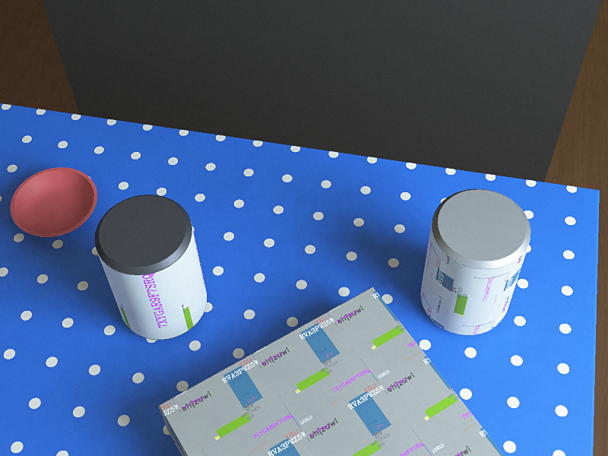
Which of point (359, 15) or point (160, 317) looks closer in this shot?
point (160, 317)

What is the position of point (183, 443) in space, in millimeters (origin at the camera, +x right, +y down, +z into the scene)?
(-87, 155, 644)

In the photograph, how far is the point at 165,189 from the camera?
83.8 centimetres

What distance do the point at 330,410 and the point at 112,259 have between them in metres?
0.20

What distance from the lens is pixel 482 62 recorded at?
1.17m

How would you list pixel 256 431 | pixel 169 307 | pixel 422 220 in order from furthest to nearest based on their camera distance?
pixel 422 220, pixel 169 307, pixel 256 431

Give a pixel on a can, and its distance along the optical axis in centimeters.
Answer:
(473,260), 65.5 centimeters

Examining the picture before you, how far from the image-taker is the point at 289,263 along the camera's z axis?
788mm

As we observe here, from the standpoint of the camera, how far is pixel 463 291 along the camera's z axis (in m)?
0.69

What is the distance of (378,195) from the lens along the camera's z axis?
2.718 ft

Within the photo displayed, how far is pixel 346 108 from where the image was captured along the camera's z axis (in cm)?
129.8

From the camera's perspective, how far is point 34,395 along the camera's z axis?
0.72 meters

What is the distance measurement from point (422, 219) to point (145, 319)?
26.6cm

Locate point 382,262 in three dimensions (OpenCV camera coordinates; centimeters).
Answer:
(6.9, 3.0, 78.6)

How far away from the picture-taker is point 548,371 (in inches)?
28.44

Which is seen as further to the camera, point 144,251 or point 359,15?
point 359,15

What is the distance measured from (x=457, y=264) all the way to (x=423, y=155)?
0.70 metres

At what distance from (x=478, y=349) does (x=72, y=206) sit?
38.6cm
